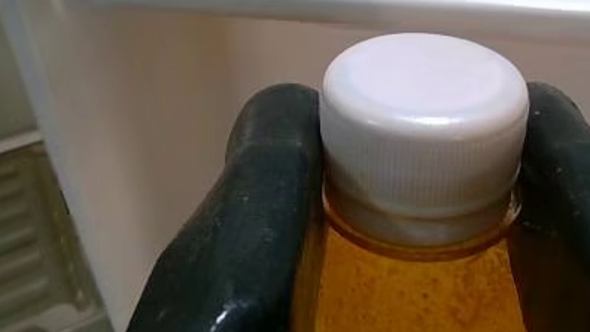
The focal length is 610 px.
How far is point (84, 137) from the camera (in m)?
0.207
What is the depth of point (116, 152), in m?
0.224
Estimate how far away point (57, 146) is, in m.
0.199
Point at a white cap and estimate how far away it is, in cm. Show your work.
Location: (422, 109)
Endpoints: (324, 140), (523, 140)
Size in the image = 523 - 324 = 199 px
True size ≈ 2.6 cm
Distance from the camera = focal length × true size / size in the image = 610 × 2.6 / 199 = 8.0 cm
